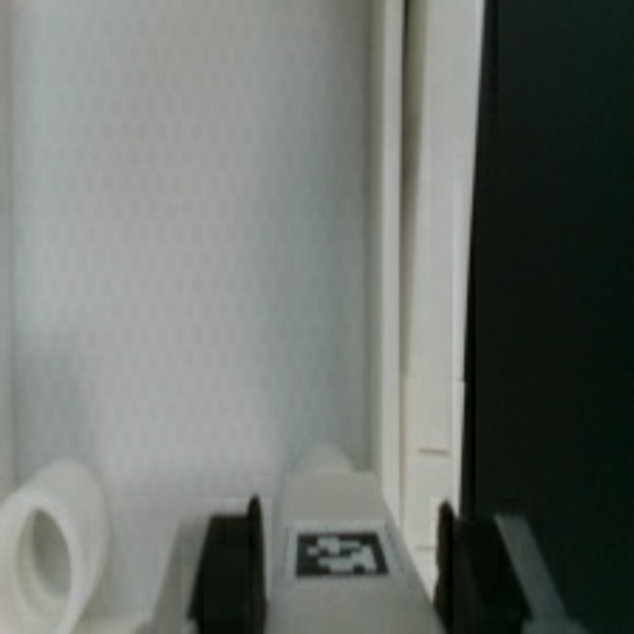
- What depth would a depth sensor at the camera report for point [114, 321]?
(A) 0.790 m
(B) 0.373 m
(C) 0.176 m
- C
- How much distance separates the camera from point [482, 431]?
(A) 0.080 m
(B) 0.191 m
(C) 0.124 m
(D) 0.296 m
- B
- Estimate depth: point [561, 519].
(A) 1.479 m
(B) 0.195 m
(C) 0.384 m
(D) 0.753 m
- B
- What's the depth of point [26, 108] in this frame?
(A) 0.118 m
(B) 0.170 m
- B
- How far away from the viewer does point [236, 261] sit?
(A) 0.180 m
(B) 0.090 m
(C) 0.724 m
(D) 0.361 m
- A
